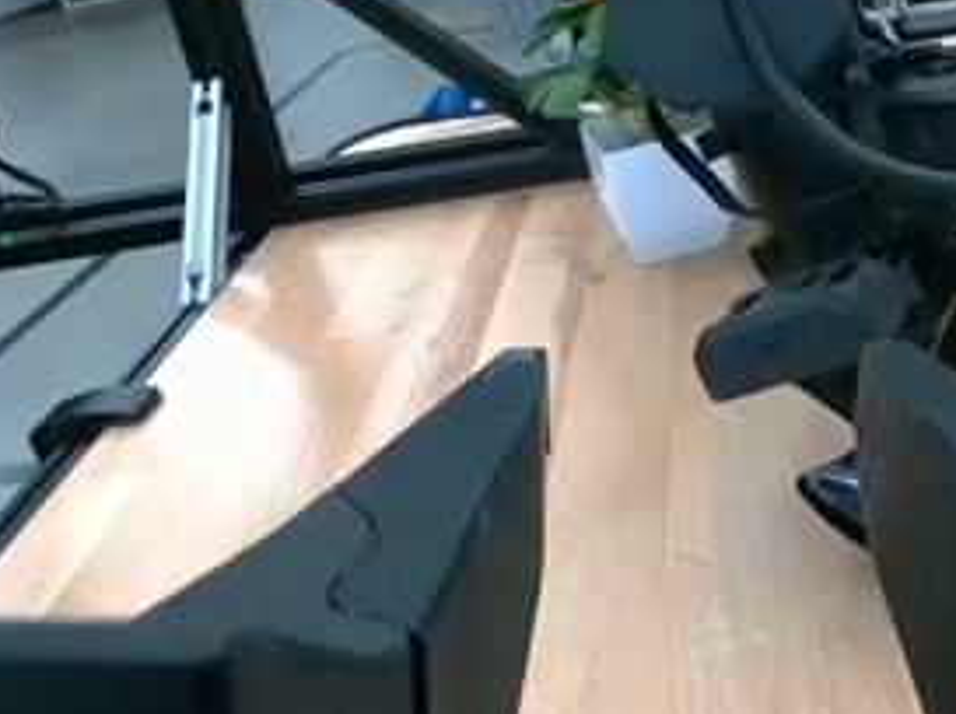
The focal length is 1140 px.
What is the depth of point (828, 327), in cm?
29.0
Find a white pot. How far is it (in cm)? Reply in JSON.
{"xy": [660, 208], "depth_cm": 56.4}
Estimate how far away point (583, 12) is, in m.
0.57
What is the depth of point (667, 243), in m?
0.57
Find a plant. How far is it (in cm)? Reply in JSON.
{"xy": [583, 89], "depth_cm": 55.7}
